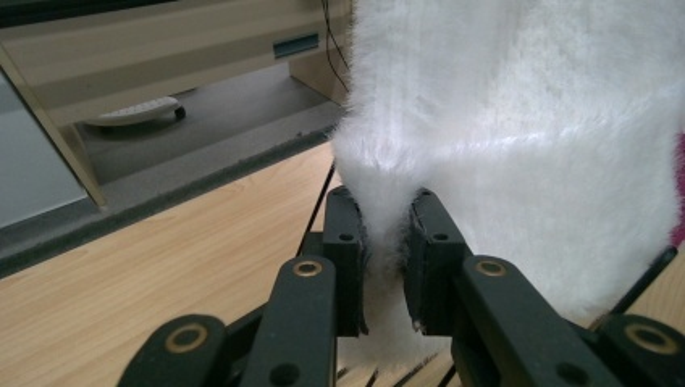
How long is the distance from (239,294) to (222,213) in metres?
0.110

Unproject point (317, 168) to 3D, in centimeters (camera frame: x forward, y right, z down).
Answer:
(44.5, -3.2, -3.2)

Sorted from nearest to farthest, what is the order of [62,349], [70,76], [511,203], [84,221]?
1. [511,203]
2. [62,349]
3. [70,76]
4. [84,221]

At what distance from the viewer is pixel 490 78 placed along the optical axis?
0.109 m

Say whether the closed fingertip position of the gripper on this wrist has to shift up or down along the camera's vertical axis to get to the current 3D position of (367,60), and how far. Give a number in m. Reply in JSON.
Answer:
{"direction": "up", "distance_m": 0.043}

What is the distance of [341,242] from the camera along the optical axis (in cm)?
7.7

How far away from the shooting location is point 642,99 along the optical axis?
116 mm

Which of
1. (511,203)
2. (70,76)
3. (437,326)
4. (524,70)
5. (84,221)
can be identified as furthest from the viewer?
(84,221)

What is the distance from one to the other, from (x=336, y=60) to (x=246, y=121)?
51.5 centimetres

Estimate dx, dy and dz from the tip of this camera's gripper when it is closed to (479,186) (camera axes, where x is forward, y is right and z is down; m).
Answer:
(0.009, 0.038, -0.010)

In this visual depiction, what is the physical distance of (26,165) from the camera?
1050 millimetres

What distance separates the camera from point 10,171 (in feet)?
3.391

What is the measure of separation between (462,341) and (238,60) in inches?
55.40

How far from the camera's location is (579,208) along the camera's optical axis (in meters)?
0.135

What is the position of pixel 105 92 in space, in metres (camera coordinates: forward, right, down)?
(1.095, -0.747, -0.319)

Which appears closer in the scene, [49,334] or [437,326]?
[437,326]

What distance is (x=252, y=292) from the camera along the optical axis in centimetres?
31.0

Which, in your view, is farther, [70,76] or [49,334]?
[70,76]

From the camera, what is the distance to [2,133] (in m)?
0.977

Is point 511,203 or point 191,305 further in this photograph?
point 191,305

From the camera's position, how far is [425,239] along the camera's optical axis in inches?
3.07

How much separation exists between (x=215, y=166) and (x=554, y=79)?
4.708 feet

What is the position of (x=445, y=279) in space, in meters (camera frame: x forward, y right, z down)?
(0.077, 0.022, 0.019)

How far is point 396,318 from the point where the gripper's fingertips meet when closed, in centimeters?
3.6

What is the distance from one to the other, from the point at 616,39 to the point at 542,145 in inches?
1.52

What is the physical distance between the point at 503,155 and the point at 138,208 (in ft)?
4.500

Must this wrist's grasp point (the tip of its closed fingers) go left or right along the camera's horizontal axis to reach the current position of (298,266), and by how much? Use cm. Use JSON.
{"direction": "left", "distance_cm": 1.9}
